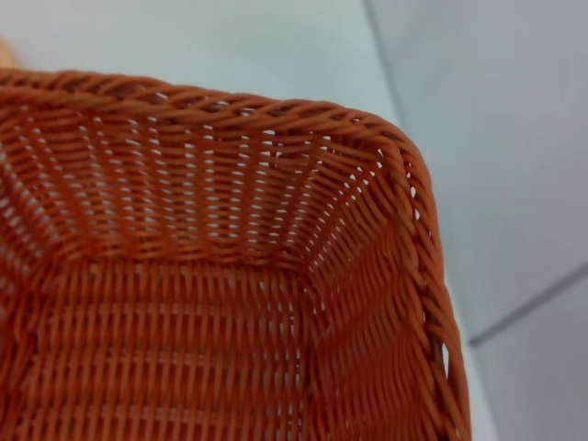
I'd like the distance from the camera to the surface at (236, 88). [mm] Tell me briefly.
Relative to the camera, the surface at (236, 88) sits at a depth of 480 mm.
